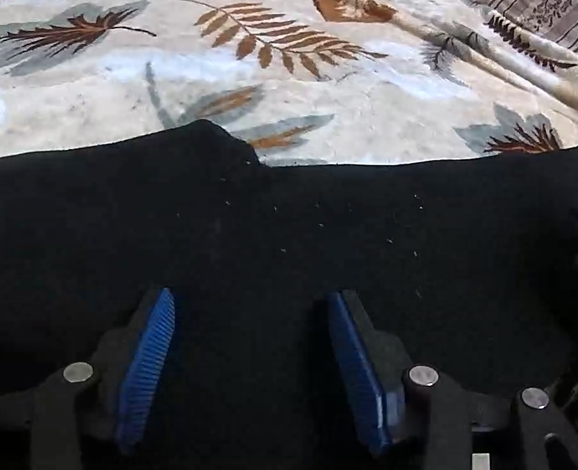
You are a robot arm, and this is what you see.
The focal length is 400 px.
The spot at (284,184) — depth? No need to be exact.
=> 153 millimetres
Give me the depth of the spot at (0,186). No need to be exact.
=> 123 millimetres
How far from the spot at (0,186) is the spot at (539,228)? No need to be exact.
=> 245 millimetres
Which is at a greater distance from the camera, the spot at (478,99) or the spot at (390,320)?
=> the spot at (478,99)
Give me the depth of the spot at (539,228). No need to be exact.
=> 173 millimetres
